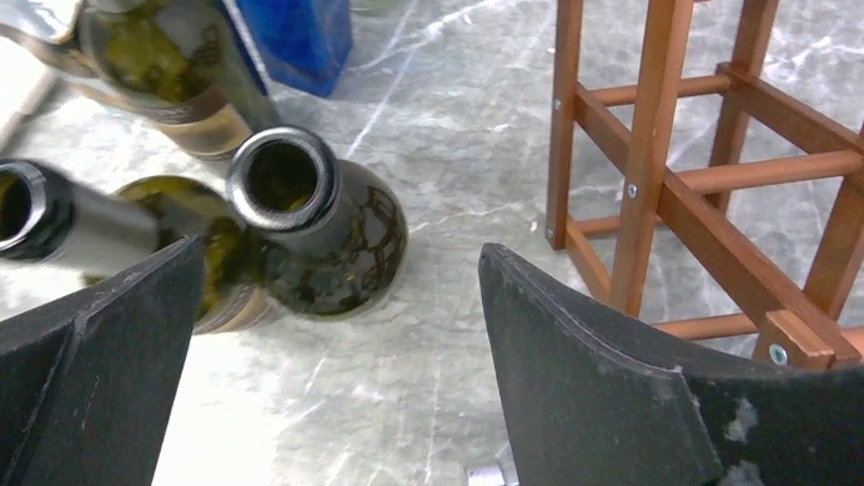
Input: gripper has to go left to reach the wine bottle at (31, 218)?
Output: yes
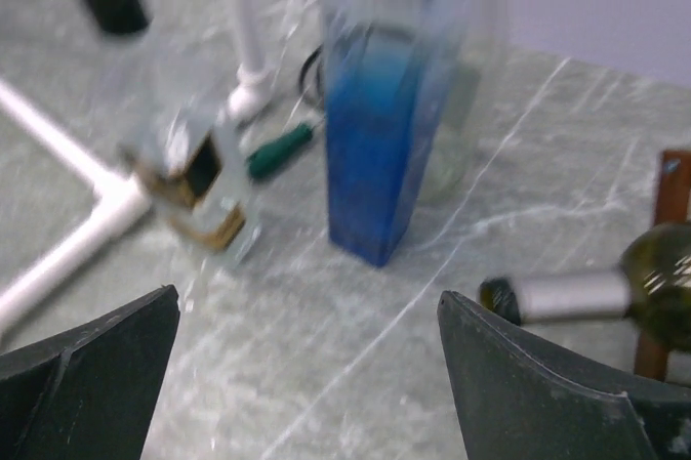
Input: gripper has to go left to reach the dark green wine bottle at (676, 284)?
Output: no
